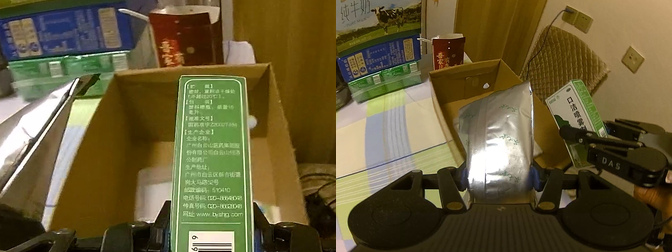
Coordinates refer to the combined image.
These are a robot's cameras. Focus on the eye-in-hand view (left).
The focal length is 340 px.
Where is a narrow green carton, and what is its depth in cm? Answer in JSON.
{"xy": [211, 160], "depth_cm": 12.0}
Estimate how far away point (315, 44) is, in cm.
76.4
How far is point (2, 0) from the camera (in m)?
0.49
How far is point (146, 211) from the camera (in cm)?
41.8
